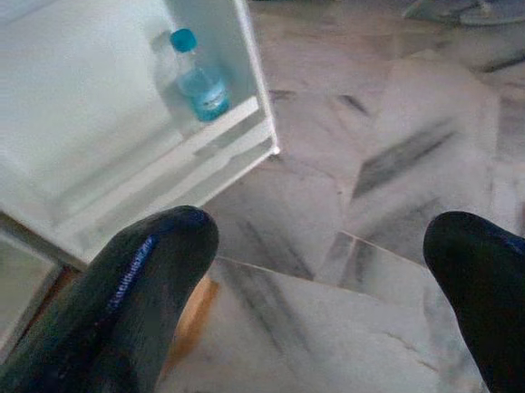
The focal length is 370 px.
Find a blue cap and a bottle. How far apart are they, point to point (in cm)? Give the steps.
Blue cap: pixel (184, 42), depth: about 48.0 cm
Bottle: pixel (200, 82), depth: about 52.3 cm
Gap in the image plane: about 4.1 cm
Depth gap = 52.3 - 48.0 = 4.3 cm
Straight-line distance = sqrt(gap in the image plane^2 + depth gap^2) = sqrt(4.1^2 + 4.3^2) = 5.9 cm
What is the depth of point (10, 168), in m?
0.463
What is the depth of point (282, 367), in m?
0.754
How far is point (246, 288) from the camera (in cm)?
84.9
